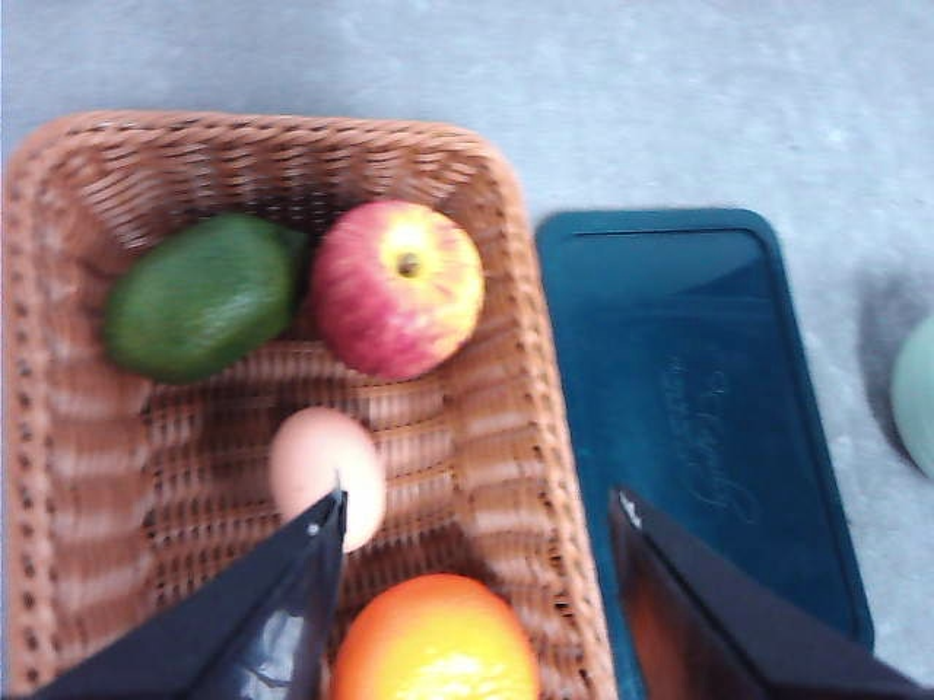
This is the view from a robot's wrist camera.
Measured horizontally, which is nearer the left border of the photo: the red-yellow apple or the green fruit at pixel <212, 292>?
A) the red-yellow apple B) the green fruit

B

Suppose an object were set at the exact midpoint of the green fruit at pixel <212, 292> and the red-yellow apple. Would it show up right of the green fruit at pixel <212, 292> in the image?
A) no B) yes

B

